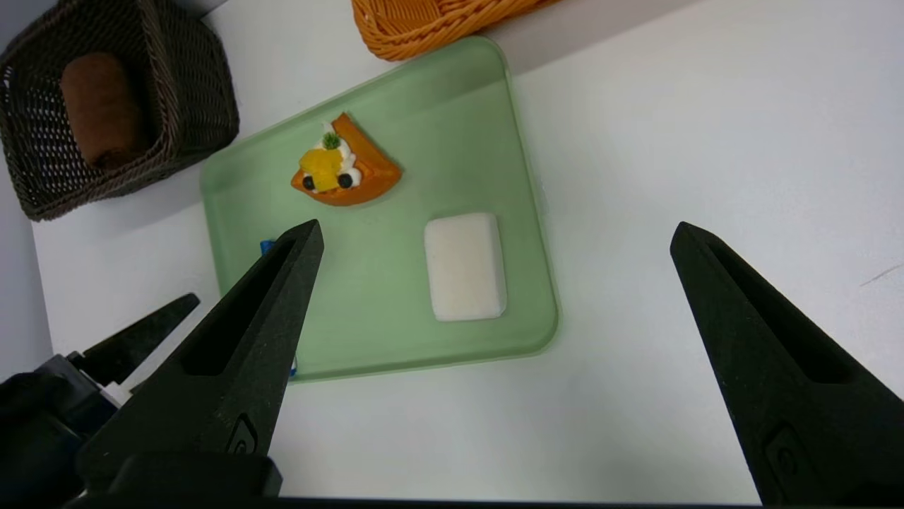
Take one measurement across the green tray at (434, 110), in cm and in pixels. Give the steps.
Real size ≈ 27.1 cm
Edges: (346, 92), (403, 368)
Apparent size = √((403 − 346)² + (368 − 92)²) = 282 px
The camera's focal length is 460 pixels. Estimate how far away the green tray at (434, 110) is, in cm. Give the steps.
Distance from the camera = focal length × real size / apparent size = 460 × 27.1 / 282 = 44.2 cm
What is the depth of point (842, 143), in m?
0.287
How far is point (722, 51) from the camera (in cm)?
31.4
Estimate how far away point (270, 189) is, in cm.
49.6
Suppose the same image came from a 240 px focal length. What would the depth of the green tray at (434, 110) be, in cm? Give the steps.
Distance from the camera = focal length × real size / apparent size = 240 × 27.1 / 282 = 23.1 cm
